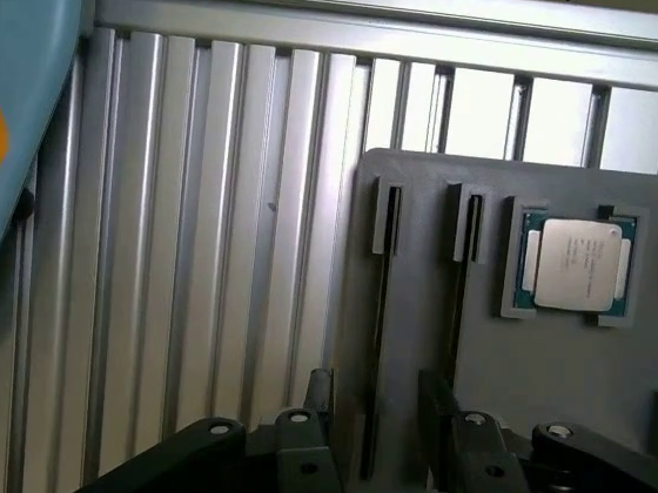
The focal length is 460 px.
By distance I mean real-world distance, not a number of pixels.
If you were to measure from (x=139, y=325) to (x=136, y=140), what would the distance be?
9.6cm

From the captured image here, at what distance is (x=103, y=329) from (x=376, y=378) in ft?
0.473

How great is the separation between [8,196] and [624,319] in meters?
0.285

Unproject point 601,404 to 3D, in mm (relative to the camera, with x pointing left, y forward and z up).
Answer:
(-139, 230, -80)

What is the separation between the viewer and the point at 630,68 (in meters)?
0.229

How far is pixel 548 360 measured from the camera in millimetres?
229

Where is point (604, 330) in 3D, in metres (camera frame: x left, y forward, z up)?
(-0.138, 0.227, -0.042)

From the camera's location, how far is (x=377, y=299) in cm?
23.3

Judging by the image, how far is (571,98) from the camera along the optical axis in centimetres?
23.0

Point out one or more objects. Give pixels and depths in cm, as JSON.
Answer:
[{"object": "ram", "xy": [378, 292], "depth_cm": 23.2}]

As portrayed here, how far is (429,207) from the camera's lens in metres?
0.226

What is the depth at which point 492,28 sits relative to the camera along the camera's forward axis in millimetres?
232

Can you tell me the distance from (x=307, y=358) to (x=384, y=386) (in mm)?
42

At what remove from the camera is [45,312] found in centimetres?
24.1

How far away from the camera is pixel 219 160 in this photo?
0.236 metres

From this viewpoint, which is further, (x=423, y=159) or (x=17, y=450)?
(x=17, y=450)

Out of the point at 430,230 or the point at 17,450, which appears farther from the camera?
the point at 17,450
